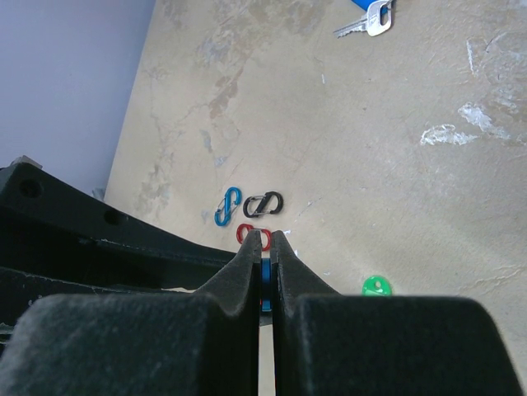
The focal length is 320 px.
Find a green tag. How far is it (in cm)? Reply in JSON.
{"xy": [375, 285], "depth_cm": 23.8}
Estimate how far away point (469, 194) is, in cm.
19.8
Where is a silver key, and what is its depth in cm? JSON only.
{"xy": [368, 24], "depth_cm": 25.0}
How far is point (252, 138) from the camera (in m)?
0.346
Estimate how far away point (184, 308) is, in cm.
3.4
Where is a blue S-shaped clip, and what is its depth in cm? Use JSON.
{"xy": [226, 201], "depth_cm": 36.7}
